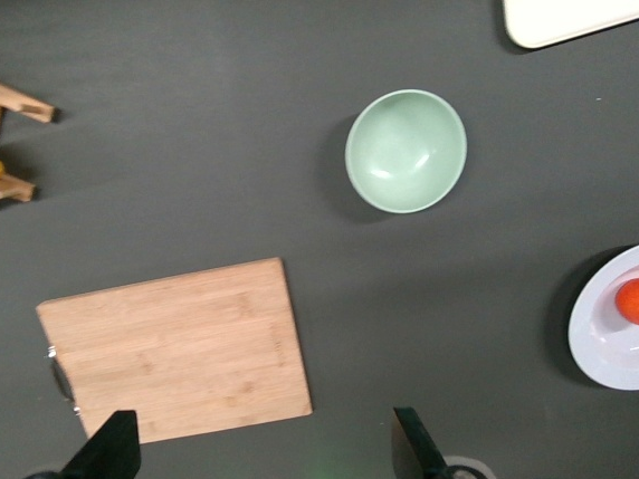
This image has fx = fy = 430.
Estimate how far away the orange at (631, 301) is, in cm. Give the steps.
Actual size ≈ 5.3 cm
Edges: (631, 280), (631, 321)
Apparent size = 321 - 280 = 41 px
Depth = focal length * actual size / apparent size = 430 * 5.3 / 41 = 55.6 cm
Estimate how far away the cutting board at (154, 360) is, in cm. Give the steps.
Actual size ≈ 32.7 cm
Edges: (67, 377), (296, 335)
Apparent size = sqrt((296 - 67)^2 + (377 - 335)^2) = 233 px
Depth = focal length * actual size / apparent size = 430 * 32.7 / 233 = 60.3 cm
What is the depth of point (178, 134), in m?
0.524
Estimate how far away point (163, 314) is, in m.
0.578
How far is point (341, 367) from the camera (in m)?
0.621
